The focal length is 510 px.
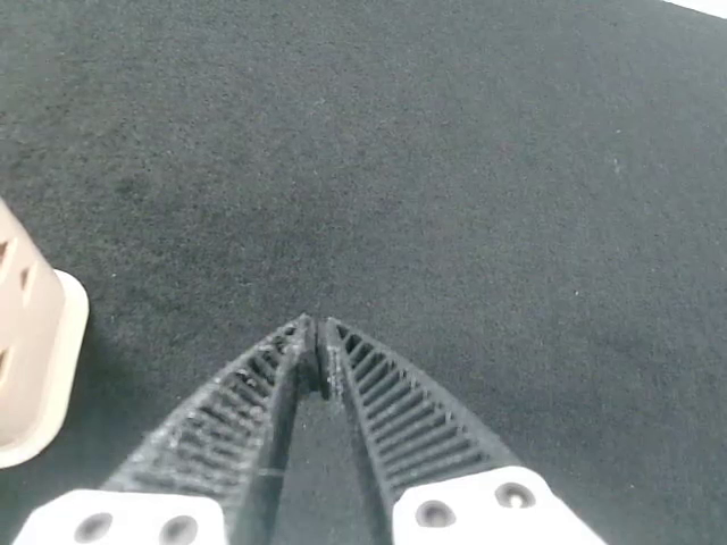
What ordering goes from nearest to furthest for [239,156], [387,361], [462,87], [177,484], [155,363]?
[177,484] < [387,361] < [155,363] < [239,156] < [462,87]

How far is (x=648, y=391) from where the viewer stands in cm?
21.9

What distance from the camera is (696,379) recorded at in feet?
0.738

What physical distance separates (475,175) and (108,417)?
7.56 inches

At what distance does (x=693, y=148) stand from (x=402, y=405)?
274mm

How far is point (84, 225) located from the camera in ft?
0.714

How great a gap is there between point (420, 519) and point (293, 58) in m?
0.252

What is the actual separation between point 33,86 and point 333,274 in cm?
17.0

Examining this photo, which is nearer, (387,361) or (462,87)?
(387,361)

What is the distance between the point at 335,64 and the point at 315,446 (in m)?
0.195

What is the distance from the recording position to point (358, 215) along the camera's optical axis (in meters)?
0.238

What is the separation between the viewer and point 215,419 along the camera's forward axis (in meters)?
0.095

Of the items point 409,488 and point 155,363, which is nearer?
point 409,488

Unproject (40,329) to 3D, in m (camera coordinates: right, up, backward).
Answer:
(-0.106, -0.022, -0.174)

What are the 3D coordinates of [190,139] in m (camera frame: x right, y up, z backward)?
(-0.079, 0.060, -0.244)

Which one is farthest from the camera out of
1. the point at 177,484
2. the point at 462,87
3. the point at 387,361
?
the point at 462,87

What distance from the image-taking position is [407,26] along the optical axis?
29.8 centimetres

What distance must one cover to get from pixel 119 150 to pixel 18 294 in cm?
10.1

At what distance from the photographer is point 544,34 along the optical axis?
311 mm

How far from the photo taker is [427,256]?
23.3 cm

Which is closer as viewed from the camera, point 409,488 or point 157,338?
point 409,488

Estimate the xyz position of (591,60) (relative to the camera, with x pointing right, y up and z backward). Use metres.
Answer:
(0.138, 0.121, -0.306)

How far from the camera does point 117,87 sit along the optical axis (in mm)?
251
